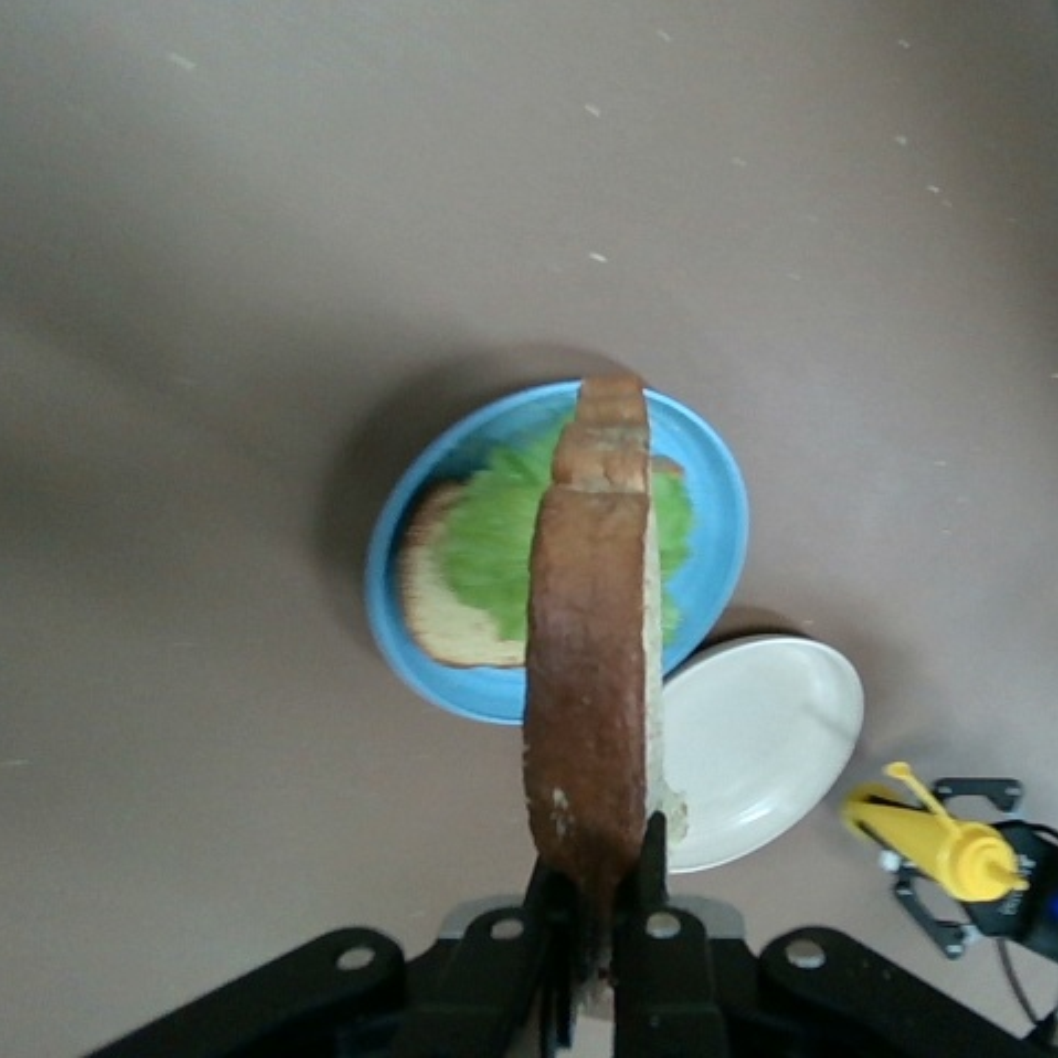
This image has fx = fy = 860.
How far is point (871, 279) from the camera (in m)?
0.464
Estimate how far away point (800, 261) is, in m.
0.441
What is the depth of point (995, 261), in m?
0.492
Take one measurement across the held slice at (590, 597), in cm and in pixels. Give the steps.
Actual size ≈ 10.6 cm
Opposite edges: (588, 379), (595, 971)
Size in the image = √((595 - 588)² + (971 - 379)²) = 592 px
